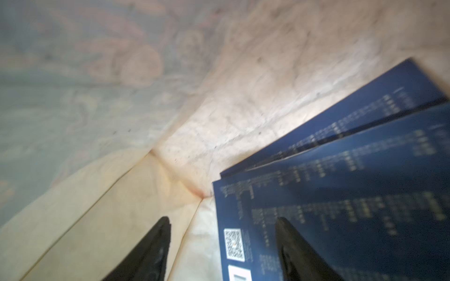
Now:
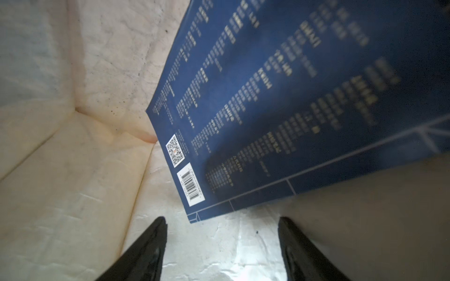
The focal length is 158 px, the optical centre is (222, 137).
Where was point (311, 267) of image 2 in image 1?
on the gripper
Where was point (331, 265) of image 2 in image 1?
on the gripper
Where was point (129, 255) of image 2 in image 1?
on the gripper
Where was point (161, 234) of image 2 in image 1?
on the gripper
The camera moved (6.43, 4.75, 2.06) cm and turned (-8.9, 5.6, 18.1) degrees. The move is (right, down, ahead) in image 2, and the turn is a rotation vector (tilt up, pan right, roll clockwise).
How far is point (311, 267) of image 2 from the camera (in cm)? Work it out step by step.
In image 1: it moves with the camera, so can't triangulate
Depth by eye: about 6.5 cm
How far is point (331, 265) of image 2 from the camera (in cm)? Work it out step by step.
In image 1: it moves with the camera, so can't triangulate
Depth by eye: about 6.2 cm
